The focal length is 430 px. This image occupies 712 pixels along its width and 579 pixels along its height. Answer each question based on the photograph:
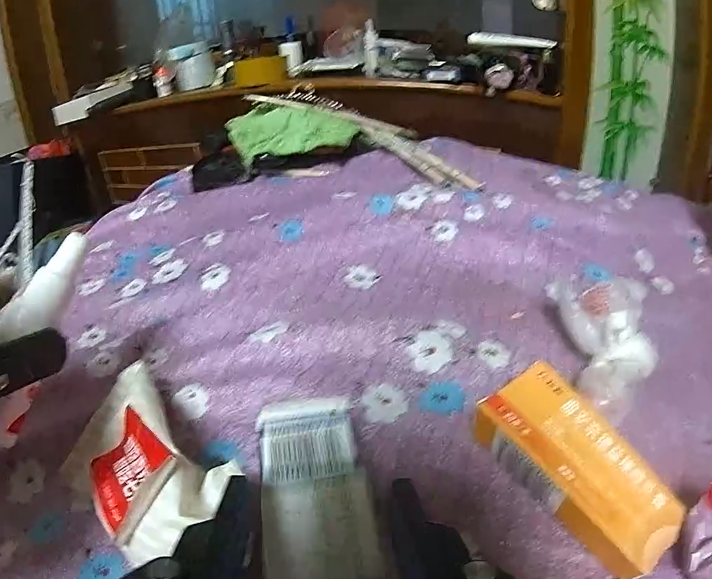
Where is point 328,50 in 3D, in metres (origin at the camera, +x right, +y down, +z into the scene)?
(-0.040, -0.454, 0.716)

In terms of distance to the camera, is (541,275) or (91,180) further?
(91,180)

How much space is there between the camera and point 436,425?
0.629 ft

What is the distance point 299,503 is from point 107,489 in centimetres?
7.5

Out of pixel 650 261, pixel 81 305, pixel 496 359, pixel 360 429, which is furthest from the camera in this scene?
pixel 650 261

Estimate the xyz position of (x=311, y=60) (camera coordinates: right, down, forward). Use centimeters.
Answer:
(-7.8, -47.2, 78.2)

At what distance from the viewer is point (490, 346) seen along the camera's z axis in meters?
0.234

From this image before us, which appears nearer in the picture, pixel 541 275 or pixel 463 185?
pixel 541 275

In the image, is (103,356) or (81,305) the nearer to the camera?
(103,356)

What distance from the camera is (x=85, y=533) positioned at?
0.447ft

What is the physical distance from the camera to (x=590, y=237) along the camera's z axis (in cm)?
36.3

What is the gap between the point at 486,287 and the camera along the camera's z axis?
0.939 feet

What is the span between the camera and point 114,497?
4.77 inches

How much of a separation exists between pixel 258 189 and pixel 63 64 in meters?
0.999

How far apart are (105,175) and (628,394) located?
1234mm

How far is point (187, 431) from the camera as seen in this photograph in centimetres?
18.6

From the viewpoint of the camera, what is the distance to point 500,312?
10.37 inches

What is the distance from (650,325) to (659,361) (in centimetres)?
4.0

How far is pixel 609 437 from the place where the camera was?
0.157 meters

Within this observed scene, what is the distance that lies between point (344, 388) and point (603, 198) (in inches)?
17.41

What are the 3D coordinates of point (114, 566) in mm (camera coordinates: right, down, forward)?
(-97, 108, 126)

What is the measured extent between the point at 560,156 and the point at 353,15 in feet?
1.610

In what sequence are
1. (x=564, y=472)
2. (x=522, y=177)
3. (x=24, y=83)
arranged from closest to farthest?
(x=564, y=472) → (x=522, y=177) → (x=24, y=83)
